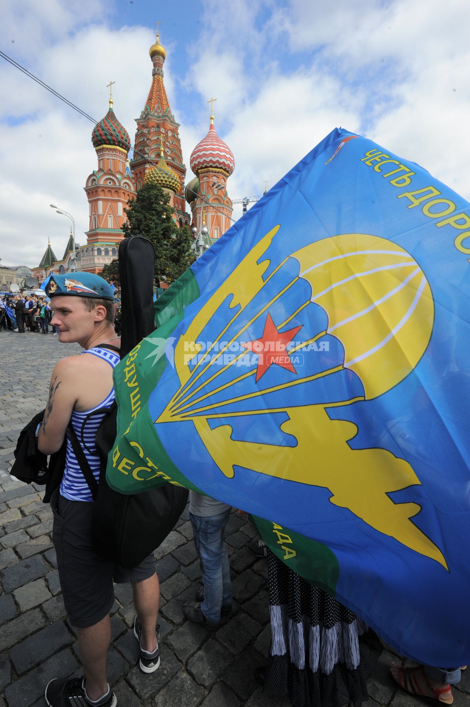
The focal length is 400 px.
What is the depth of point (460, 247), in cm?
86.9
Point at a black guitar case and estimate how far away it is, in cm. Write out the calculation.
Location: (165, 501)
Edge pixels: (129, 566), (137, 235)
Span in pixels = √((137 − 129)² + (566 − 235)²) = 331 px
Physical span ≈ 97.3 cm
Depth = focal length × physical span ÷ span in pixels = 400 × 97.3 ÷ 331 = 117.6 cm
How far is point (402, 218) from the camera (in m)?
0.934
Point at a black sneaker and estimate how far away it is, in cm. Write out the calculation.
Location: (145, 655)
Edge pixels: (135, 614), (152, 671)
Span in pixels = √((152 − 135)² + (671 − 614)²) = 59 px
Physical span ≈ 22.0 cm
Depth = focal length × physical span ÷ span in pixels = 400 × 22.0 ÷ 59 = 149.2 cm
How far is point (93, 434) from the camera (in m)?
1.208
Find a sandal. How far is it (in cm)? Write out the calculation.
Location: (420, 683)
Edge pixels: (390, 667), (453, 700)
Span in pixels = √((453 − 390)² + (700 − 667)²) = 71 px
Physical span ≈ 24.8 cm
Depth = focal length × physical span ÷ span in pixels = 400 × 24.8 ÷ 71 = 139.7 cm
